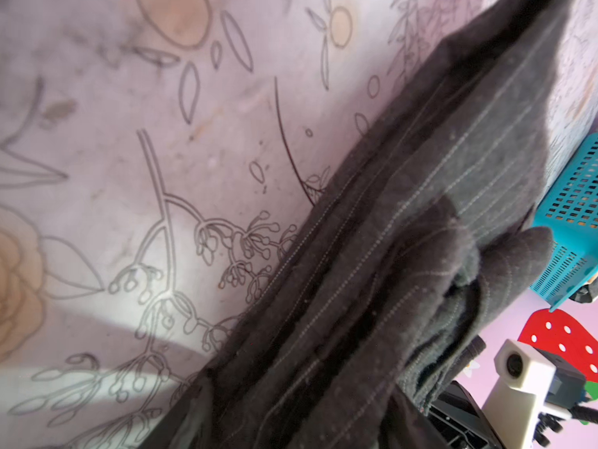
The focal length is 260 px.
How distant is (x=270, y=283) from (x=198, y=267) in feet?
0.099

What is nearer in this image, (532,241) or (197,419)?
(197,419)

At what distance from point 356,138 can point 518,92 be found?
0.044 m

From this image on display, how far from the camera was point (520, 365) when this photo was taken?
203 millimetres

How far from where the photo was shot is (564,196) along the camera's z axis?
0.456 metres

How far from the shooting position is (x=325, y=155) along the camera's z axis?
87 millimetres

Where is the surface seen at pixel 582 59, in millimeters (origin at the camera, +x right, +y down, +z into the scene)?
(249, -135, 238)

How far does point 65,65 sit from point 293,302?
0.266ft

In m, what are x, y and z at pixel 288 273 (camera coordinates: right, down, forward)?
(-0.004, 0.018, 0.099)

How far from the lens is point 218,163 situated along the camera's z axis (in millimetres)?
65

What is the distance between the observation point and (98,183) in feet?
0.168

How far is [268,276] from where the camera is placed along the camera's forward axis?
0.094 meters

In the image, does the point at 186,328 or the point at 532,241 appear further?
the point at 532,241

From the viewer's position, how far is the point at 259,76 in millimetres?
63

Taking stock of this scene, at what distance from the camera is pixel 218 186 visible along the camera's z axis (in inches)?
2.65

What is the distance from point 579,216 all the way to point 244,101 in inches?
22.90

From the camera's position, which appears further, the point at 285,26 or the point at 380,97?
the point at 380,97
